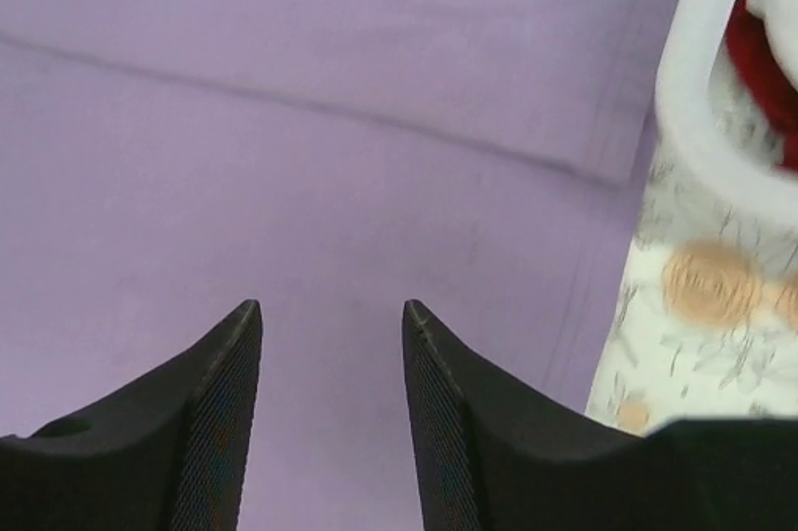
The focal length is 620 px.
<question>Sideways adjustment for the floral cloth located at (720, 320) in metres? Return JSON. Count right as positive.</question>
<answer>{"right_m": 0.167}</answer>
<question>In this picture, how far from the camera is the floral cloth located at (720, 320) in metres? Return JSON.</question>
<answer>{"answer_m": 0.263}</answer>
